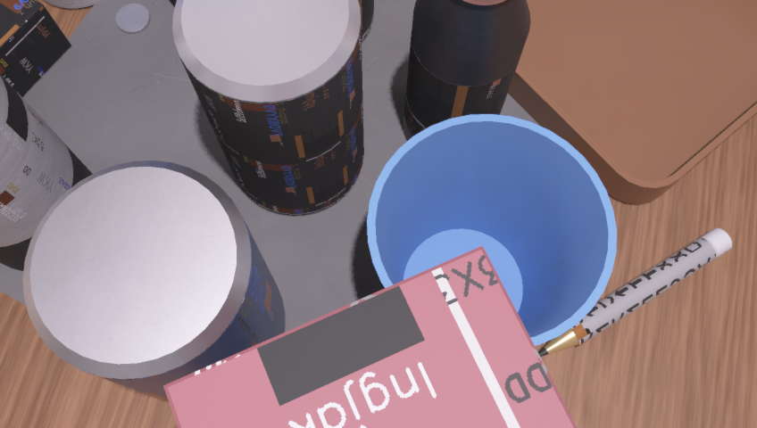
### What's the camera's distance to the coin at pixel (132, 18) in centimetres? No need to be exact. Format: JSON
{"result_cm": 39}

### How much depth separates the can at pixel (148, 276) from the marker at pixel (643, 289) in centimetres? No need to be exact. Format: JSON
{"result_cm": 10}

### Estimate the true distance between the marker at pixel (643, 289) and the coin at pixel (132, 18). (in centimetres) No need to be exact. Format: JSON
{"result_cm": 29}

